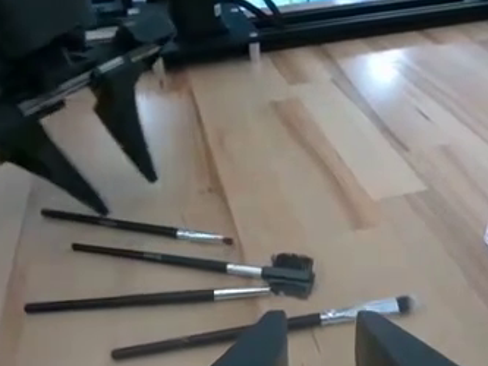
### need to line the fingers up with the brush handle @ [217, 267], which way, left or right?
left

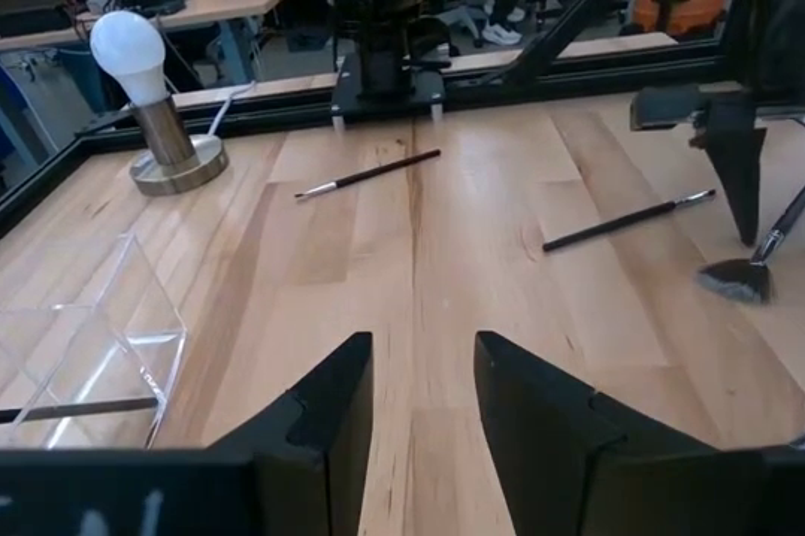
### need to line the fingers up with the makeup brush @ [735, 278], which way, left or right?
right

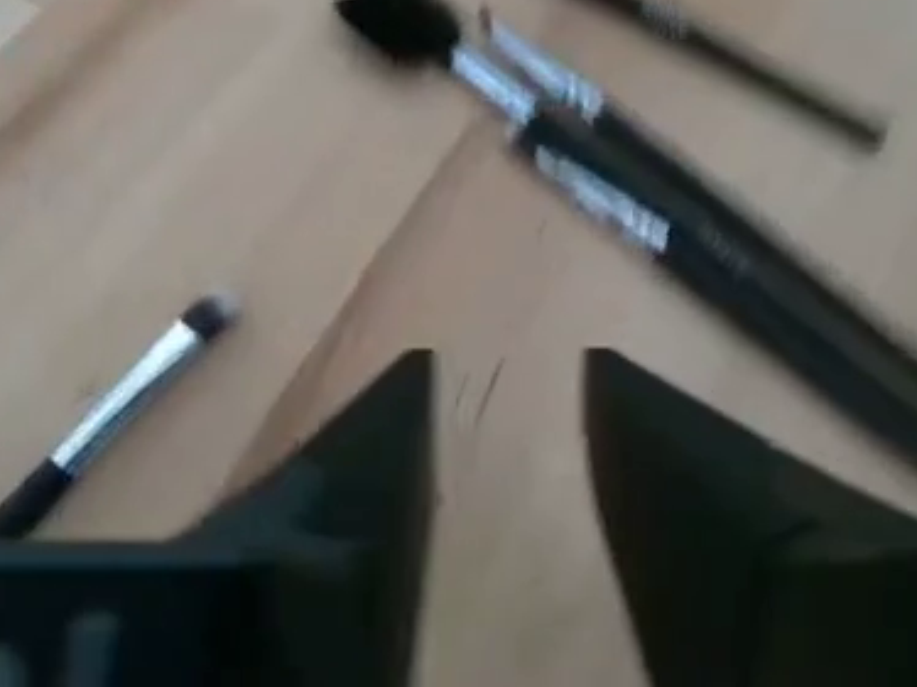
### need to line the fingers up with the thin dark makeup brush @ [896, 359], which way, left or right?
right

